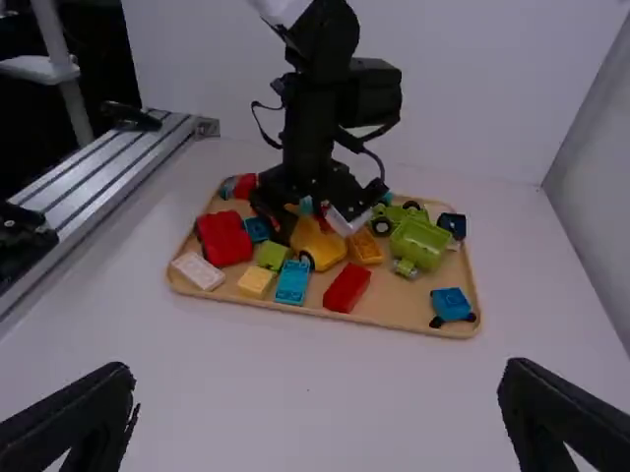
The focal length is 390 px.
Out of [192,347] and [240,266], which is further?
[240,266]

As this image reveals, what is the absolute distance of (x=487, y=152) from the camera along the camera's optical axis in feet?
2.29

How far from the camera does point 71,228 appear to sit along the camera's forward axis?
0.47 meters

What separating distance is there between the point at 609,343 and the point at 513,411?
0.47m

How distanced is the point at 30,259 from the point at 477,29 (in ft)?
2.22

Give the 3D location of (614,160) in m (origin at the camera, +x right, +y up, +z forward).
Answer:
(0.431, 0.115, 0.551)

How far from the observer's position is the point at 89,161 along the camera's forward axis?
1.949ft

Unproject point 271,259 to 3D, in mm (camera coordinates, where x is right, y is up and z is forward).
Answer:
(-56, -23, 476)

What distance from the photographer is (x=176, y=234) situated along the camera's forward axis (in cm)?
53.4

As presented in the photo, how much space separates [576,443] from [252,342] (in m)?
0.37

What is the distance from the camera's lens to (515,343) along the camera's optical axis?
434mm

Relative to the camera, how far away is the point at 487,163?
2.331ft

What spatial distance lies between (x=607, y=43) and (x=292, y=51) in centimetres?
50.0

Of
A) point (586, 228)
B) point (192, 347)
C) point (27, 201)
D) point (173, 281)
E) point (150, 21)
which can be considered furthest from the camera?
point (150, 21)

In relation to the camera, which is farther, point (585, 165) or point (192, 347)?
point (585, 165)

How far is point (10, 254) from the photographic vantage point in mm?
414

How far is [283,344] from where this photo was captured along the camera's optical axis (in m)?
0.41

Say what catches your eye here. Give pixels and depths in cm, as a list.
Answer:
- red brick (346,287): 44.6 cm
- wooden tray (394,308): 45.7 cm
